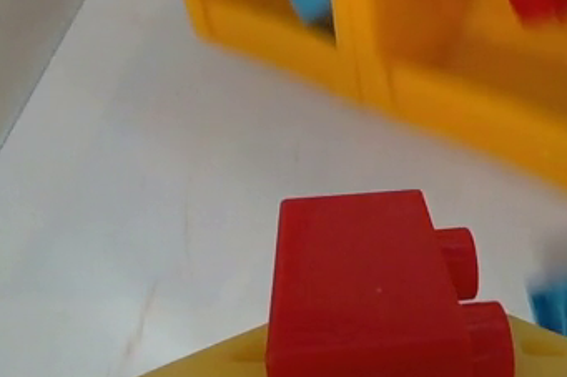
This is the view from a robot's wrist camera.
Along the approach direction, how far is the containers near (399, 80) past the fingertips?
[A] 4.3 centimetres
[B] 10.9 centimetres
[C] 17.4 centimetres
[D] 6.9 centimetres
Answer: C
Move the end effector until it points at the red brick — how far in each direction, sideways and vertical?
[A] 0.2 centimetres to the left, 2.7 centimetres up
[B] 0.2 centimetres to the left, 2.7 centimetres down
Answer: A
